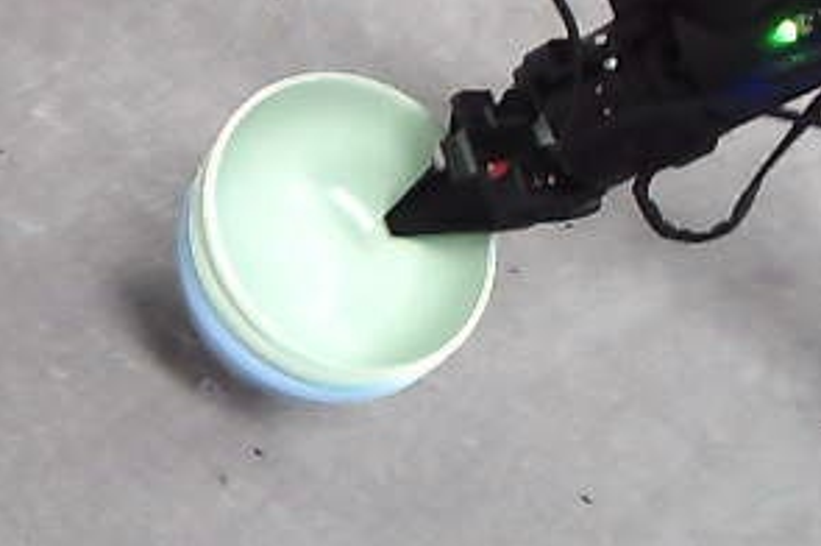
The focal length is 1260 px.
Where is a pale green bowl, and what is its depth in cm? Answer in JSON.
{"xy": [343, 302], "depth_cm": 59.1}
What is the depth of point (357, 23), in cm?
83.1
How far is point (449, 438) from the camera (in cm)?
65.0
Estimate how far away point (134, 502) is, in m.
0.61
